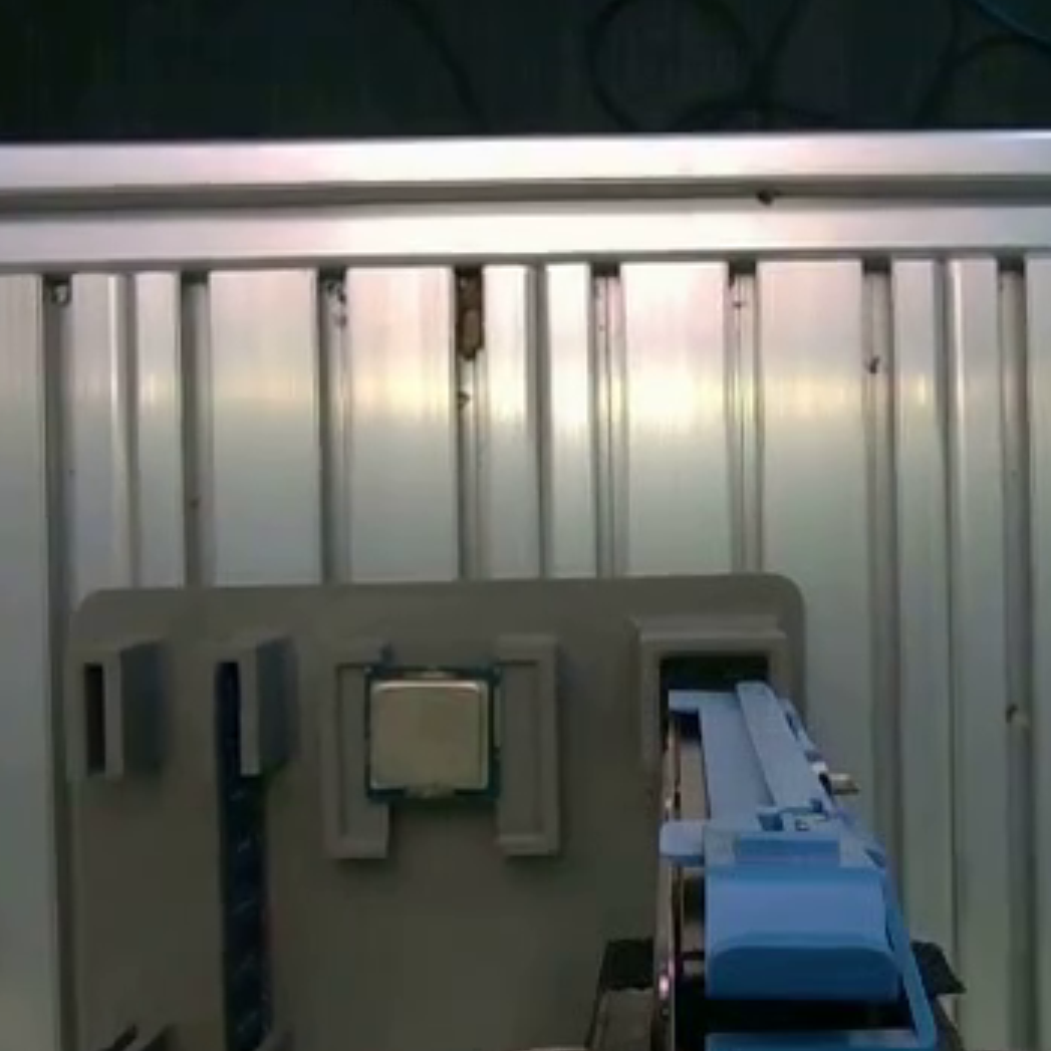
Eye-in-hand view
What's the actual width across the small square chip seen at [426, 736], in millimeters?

Probably around 34 millimeters.

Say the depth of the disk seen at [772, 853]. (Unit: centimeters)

Its depth is about 12.9 centimeters.

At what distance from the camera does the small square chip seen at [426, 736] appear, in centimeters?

Roughly 32.7 centimeters from the viewpoint.

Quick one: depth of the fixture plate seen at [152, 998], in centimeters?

That's 33.9 centimeters.

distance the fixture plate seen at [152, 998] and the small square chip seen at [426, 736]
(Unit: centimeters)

About 11.3 centimeters apart.

